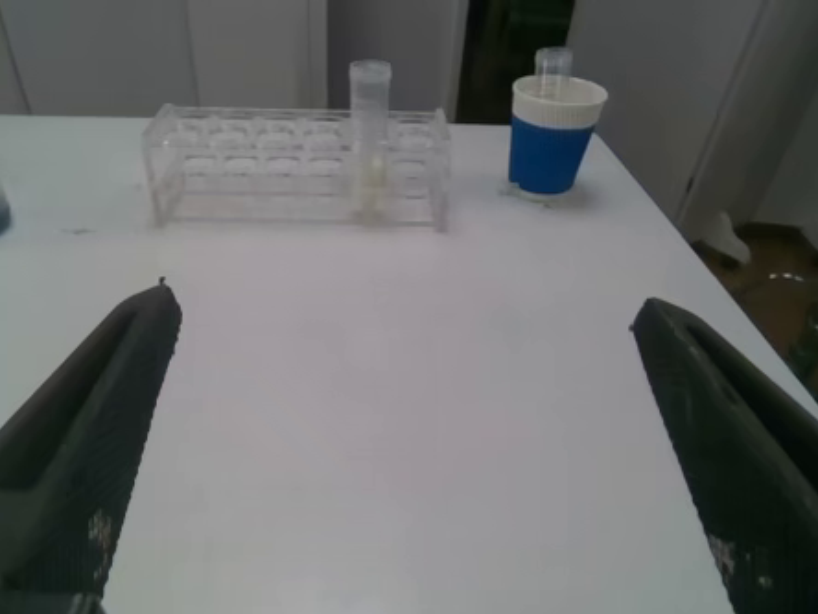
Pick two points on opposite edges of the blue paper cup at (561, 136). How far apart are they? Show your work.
Actual span ~ 6.2 cm
Edge pixels: (513, 133), (588, 138)
Span in the image = sqrt((588 - 513)**2 + (138 - 133)**2) = 75 px
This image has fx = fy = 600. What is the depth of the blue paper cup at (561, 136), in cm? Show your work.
Depth = focal length * actual span / span in the image = 600 * 6.2 / 75 = 49.6 cm
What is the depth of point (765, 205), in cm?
183.3
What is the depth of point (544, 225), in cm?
50.1
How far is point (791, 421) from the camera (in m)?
0.088
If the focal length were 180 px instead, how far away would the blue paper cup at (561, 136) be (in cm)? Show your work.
Depth = focal length * actual span / span in the image = 180 * 6.2 / 75 = 14.9 cm
